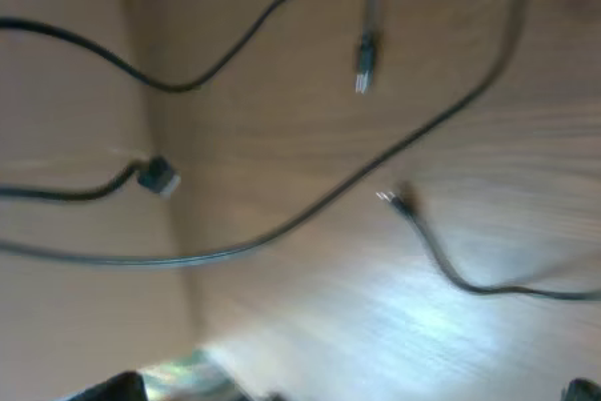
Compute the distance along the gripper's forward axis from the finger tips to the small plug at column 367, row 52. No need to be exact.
Around 24 cm forward.
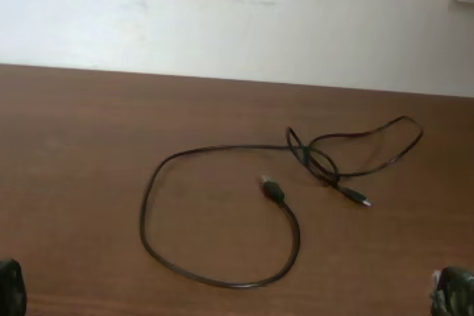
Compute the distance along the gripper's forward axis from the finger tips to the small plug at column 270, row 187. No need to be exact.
Around 27 cm forward.
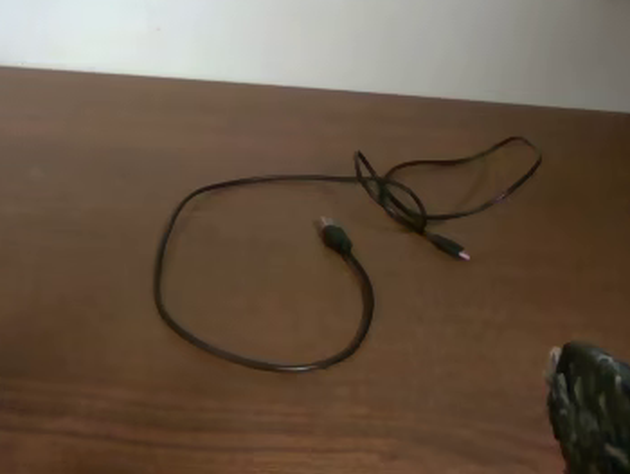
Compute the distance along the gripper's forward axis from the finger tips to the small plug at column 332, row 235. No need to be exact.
Around 27 cm forward.
